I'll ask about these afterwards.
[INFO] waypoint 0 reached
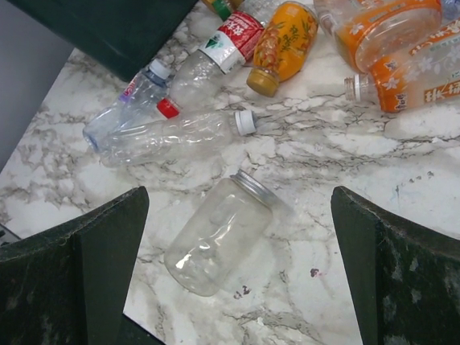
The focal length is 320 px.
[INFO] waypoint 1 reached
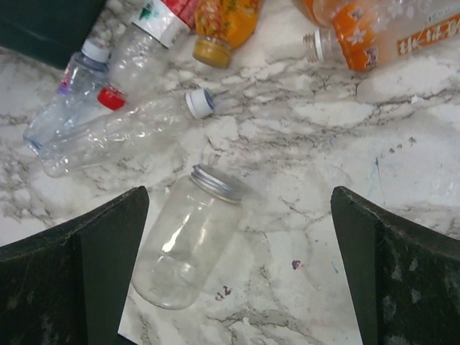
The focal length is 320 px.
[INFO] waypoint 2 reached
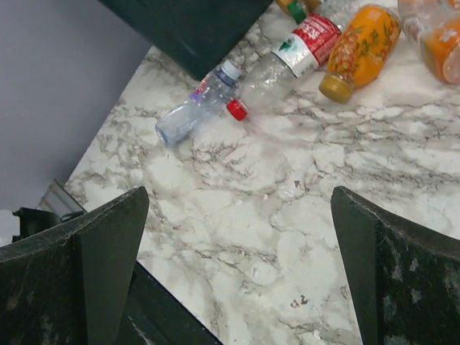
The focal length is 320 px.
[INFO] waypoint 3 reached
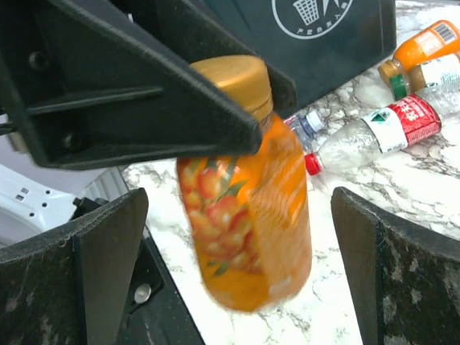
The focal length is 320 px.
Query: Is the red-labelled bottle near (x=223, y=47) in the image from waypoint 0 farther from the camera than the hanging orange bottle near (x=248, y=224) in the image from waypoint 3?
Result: yes
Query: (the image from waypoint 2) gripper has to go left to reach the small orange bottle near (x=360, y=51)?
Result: no
